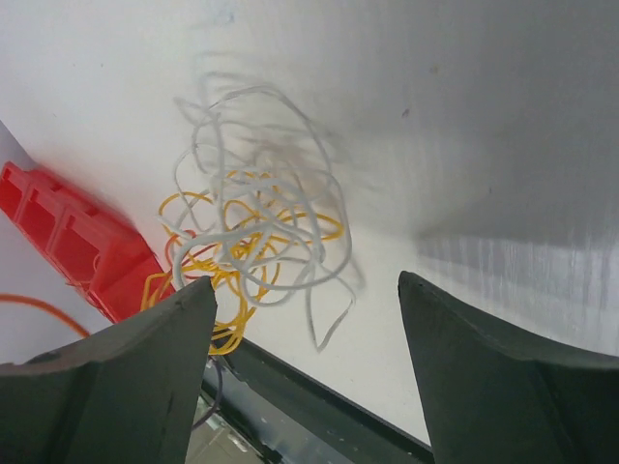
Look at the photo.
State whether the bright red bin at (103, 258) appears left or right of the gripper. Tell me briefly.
Left!
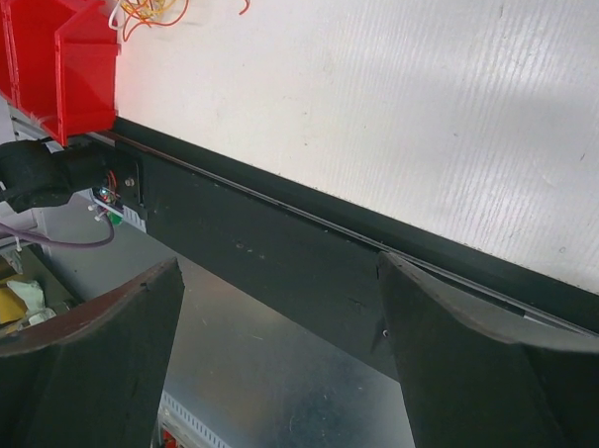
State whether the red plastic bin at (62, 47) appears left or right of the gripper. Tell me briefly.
Left!
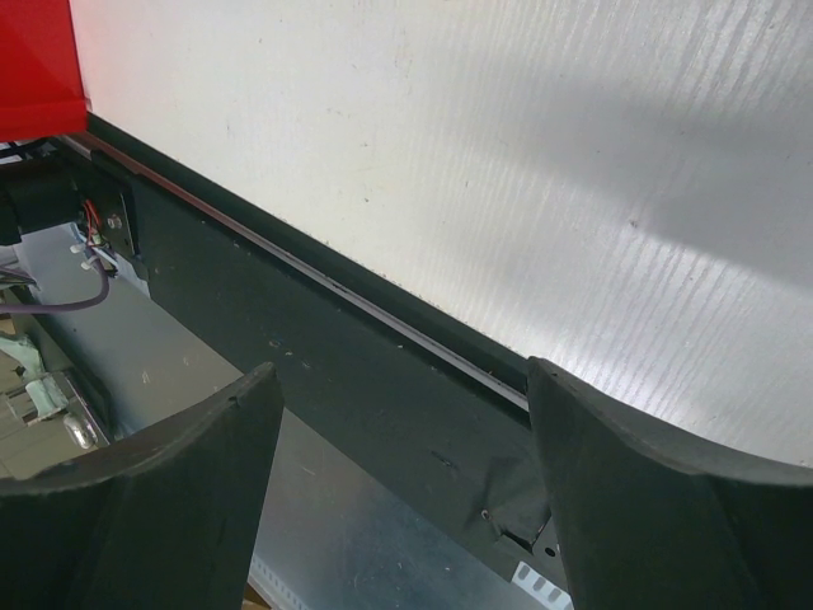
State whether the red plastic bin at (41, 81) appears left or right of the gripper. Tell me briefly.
Left!
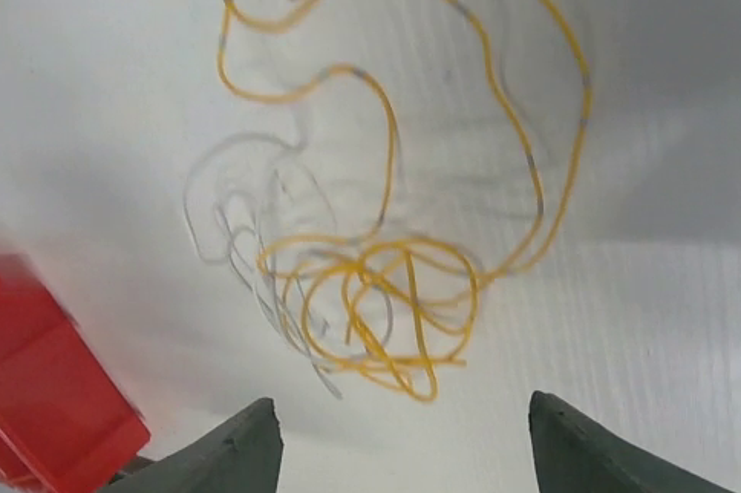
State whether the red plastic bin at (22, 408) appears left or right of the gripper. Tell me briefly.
Left!
